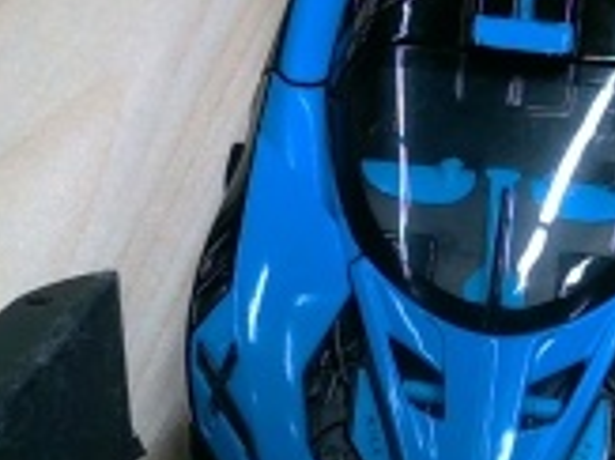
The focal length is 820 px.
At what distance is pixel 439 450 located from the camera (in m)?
0.085

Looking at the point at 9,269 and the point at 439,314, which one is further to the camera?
the point at 9,269

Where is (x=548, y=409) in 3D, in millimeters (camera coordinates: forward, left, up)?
(85, -26, -19)

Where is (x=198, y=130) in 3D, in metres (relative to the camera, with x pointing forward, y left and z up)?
(0.134, 0.017, 0.016)

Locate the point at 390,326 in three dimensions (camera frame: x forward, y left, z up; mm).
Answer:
(90, -9, -11)

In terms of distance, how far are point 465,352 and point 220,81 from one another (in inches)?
2.79

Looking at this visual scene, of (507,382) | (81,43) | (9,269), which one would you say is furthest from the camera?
(81,43)

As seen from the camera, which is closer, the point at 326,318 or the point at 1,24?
the point at 326,318

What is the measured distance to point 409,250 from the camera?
0.309 feet

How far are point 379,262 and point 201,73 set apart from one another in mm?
61

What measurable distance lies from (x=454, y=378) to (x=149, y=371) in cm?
4.6

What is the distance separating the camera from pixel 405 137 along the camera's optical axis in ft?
0.326

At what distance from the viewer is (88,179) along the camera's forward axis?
13.1 centimetres

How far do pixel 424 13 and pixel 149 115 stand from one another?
0.059 metres

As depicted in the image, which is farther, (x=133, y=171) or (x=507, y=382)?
(x=133, y=171)

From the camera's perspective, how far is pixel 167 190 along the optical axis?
0.129 metres

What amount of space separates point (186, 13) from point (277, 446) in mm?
87

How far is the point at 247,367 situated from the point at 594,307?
0.039 meters

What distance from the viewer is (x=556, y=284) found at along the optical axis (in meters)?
0.091

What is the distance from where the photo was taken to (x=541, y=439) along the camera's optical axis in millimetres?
84

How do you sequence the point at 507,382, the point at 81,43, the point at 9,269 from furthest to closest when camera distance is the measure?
the point at 81,43, the point at 9,269, the point at 507,382

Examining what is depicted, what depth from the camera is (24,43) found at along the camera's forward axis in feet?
0.481

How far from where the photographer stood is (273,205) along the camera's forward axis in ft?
0.317
